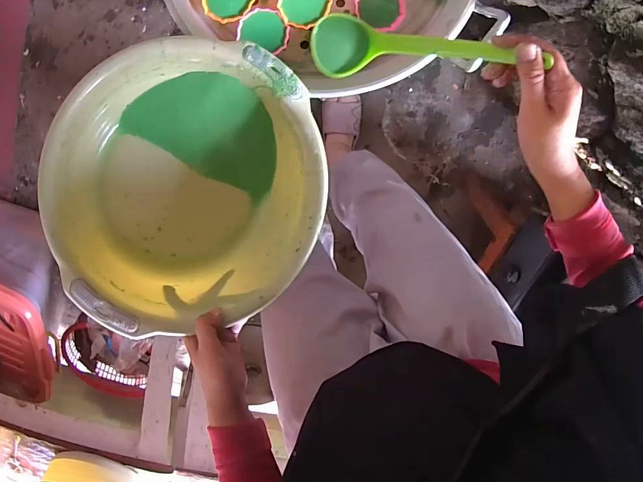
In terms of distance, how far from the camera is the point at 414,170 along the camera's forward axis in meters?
1.121

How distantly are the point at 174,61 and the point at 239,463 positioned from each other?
0.434 m

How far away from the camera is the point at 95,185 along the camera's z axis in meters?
0.434

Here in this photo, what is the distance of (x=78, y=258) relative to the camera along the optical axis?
0.358 m

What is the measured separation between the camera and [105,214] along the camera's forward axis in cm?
45.1

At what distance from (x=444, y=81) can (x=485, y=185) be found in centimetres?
32.8

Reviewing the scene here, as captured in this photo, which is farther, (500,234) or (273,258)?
(500,234)

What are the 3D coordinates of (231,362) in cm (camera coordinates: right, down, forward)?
(-9.5, 12.8, 40.8)

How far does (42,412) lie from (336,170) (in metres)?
0.861

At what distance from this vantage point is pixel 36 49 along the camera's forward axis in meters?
0.773

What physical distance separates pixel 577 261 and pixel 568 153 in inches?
3.98

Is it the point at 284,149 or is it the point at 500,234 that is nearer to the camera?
the point at 284,149

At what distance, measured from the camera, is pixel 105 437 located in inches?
26.35

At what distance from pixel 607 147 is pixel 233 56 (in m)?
0.825

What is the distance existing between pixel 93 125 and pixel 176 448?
825mm

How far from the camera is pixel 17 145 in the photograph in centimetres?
87.8

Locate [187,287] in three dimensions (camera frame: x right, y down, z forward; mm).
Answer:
(-161, 56, 468)

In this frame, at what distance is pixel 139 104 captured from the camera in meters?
0.440

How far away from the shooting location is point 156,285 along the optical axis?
1.484ft

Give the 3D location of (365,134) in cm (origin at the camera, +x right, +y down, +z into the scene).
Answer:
(11.4, -27.9, 103.8)
